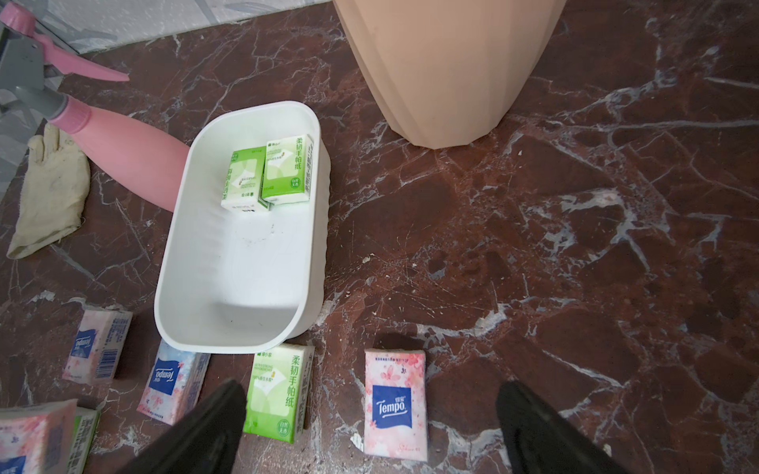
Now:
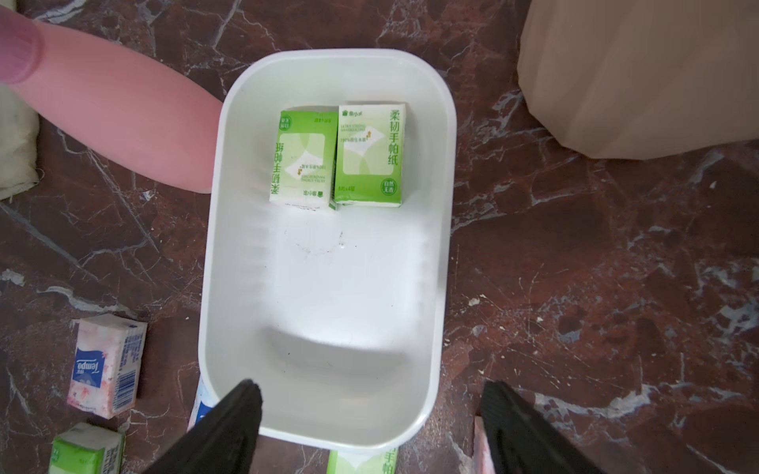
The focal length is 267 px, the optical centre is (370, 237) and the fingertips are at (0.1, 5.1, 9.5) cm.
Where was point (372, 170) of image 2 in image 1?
[284, 174]
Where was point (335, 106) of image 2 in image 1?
[266, 143]
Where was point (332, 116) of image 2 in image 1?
[262, 148]
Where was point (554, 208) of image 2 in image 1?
[416, 186]
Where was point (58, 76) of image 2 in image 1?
[97, 128]
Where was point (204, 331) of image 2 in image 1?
[159, 293]
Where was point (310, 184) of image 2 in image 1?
[245, 189]
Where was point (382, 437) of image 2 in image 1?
[270, 340]
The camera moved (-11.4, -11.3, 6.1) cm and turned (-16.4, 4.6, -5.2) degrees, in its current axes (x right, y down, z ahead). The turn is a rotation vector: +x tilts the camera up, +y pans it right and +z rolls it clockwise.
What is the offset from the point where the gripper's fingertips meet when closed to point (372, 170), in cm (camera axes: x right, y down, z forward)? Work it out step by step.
Same point in image 1: (284, 174)
Lens distortion: small
Corrected for the turn = (284, 174) rotated by (16.4, -4.6, 5.2) degrees = (258, 71)
Disparity in x = 258 - 372 = -114 px
Pixels from centre = 258 - 370 = -112 px
Depth = (focal length · move right - pixels from centre · move ahead) / disparity = (267 · (-11.4) - (-112) · 6.1) / (-114) = (-3043.8 - (-683.2)) / (-114) = -2360.6 / (-114) = 20.7 cm
Right of the camera ≈ 0.1 cm
Down from the camera ≈ -4.9 cm
From the fingertips = (right, down, depth) - fingertips = (0.1, -4.9, 20.7) - (0.1, 5.1, 9.5) = (0.0, -10.0, 11.2) cm
Between the fingers? no
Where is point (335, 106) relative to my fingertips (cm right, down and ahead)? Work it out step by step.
Same point in image 1: (266, 143)
Lens distortion: small
Corrected for the turn = (266, 143) rotated by (16.4, -4.6, 5.2) degrees = (235, 25)
Disparity in x = 235 - 335 = -100 px
Pixels from centre = 235 - 370 = -135 px
Depth = (focal length · move right - pixels from centre · move ahead) / disparity = (267 · (-11.4) - (-135) · 6.1) / (-100) = (-3043.8 - (-823.5)) / (-100) = -2220.3 / (-100) = 22.2 cm
Right of the camera ≈ -2.9 cm
Down from the camera ≈ -10.2 cm
From the fingertips = (right, down, depth) - fingertips = (-2.9, -10.2, 22.2) - (0.1, 5.1, 9.5) = (-3.0, -15.3, 12.7) cm
Between the fingers? no
